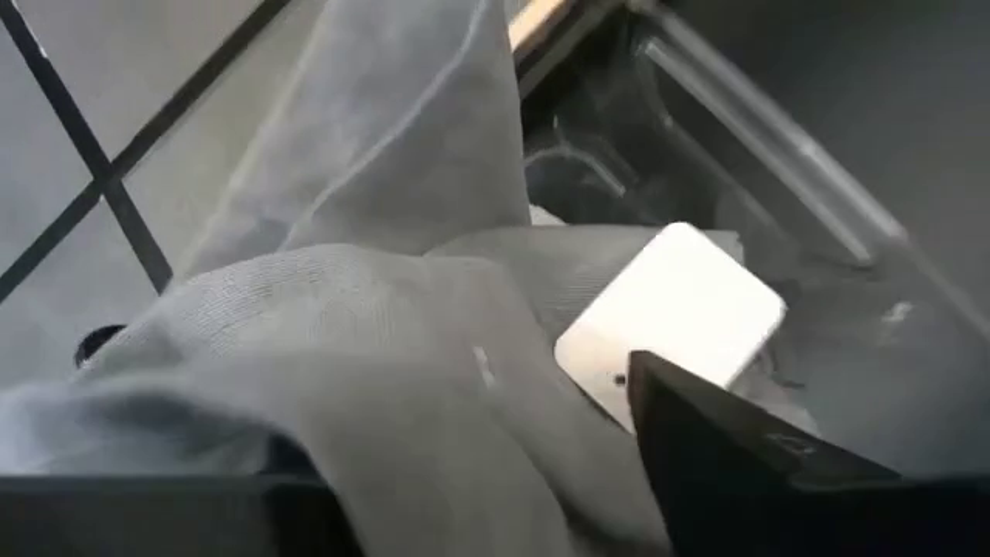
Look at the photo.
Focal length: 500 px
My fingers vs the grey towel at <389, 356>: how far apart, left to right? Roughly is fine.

Left 1 in.

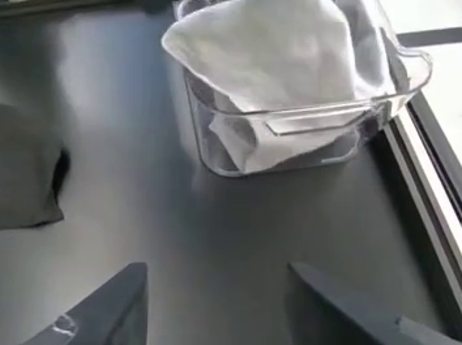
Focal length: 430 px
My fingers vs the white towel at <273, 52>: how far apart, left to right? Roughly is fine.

Right 2 in.

